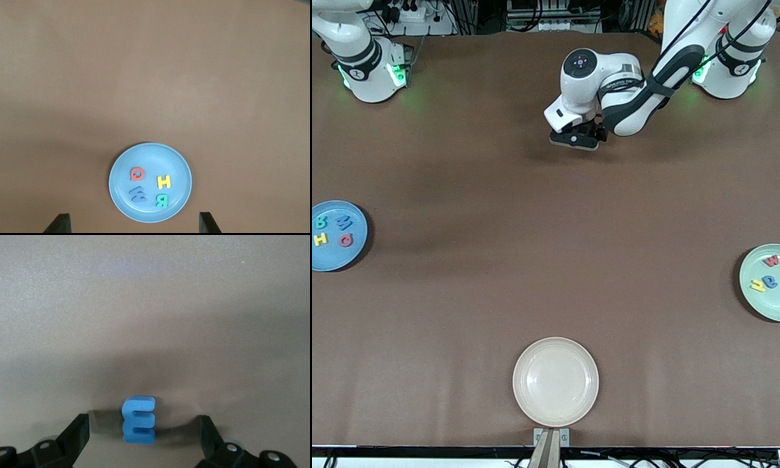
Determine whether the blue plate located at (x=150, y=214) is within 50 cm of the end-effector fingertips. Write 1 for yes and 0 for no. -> 1
